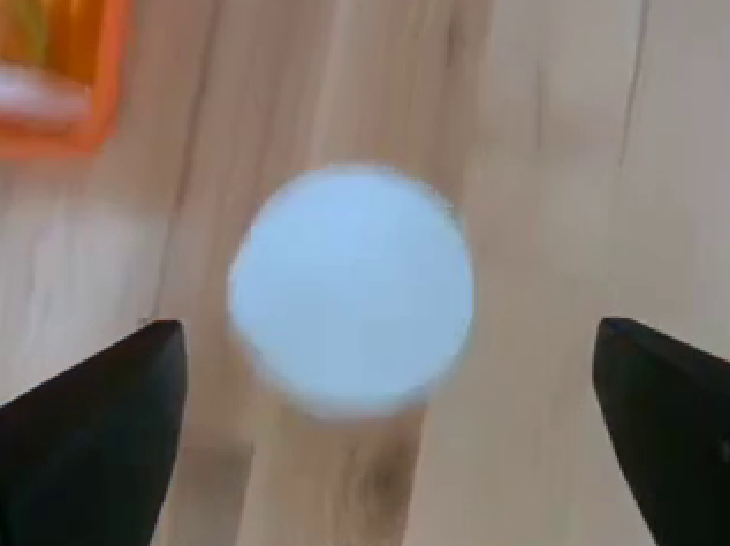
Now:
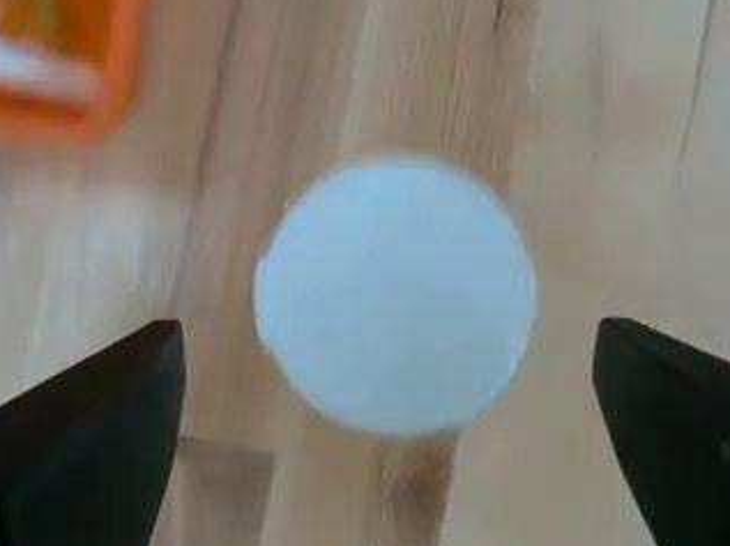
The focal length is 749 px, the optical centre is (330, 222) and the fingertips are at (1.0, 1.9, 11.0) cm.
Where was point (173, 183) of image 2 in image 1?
[157, 194]
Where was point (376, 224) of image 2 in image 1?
[337, 225]
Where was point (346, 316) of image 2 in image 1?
[311, 308]
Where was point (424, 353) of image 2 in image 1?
[381, 339]
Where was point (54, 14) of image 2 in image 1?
[46, 45]
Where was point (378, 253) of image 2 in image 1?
[339, 251]
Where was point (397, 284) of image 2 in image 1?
[356, 279]
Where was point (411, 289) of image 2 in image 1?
[368, 283]
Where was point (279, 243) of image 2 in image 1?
[252, 244]
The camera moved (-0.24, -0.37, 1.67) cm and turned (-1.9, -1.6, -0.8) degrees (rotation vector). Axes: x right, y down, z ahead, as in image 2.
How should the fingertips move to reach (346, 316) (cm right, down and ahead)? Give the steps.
In image 1: (311, 308)
Lens distortion: small
Without the rotation = (311, 308) rotated by (1.9, 1.6, 0.8) degrees = (331, 283)
Parallax in y = 283 - 316 = -33 px
Pixels from centre = 283 - 222 = 61 px
Depth = (focal length * move down - pixels from centre * move ahead) / parallax = (749 * (-0.37) - 61 * 1.67) / (-33) = (-277.13 - 101.87) / (-33) = -379 / (-33) = 11.5 cm
Right of the camera = (x - centre x) * depth / focal length = (346 - 330) * 11.5 / 749 = 0.2 cm
Down from the camera = (y - centre y) * depth / focal length = (316 - 222) * 11.5 / 749 = 1.4 cm
Offset = (right, down, depth) - fingertips = (0.2, 1.4, 11.5) - (1.0, 1.9, 11.0) = (-0.8, -0.5, 0.5) cm
Is that point where the fingertips would close? maybe
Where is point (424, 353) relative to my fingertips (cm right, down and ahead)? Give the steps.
In image 1: (381, 339)
Lens distortion: small
Without the rotation = (381, 339) rotated by (1.9, 1.6, 0.8) degrees = (400, 315)
Parallax in y = 315 - 353 = -38 px
Pixels from centre = 315 - 222 = 93 px
Depth = (focal length * move down - pixels from centre * move ahead) / parallax = (749 * (-0.37) - 93 * 1.67) / (-38) = (-277.13 - 155.31) / (-38) = -432.44 / (-38) = 11.4 cm
Right of the camera = (x - centre x) * depth / focal length = (424 - 330) * 11.4 / 749 = 1.4 cm
Down from the camera = (y - centre y) * depth / focal length = (353 - 222) * 11.4 / 749 = 2.0 cm
Offset = (right, down, depth) - fingertips = (1.4, 2.0, 11.4) - (1.0, 1.9, 11.0) = (0.4, 0.1, 0.4) cm
Is that point where the fingertips would close? yes
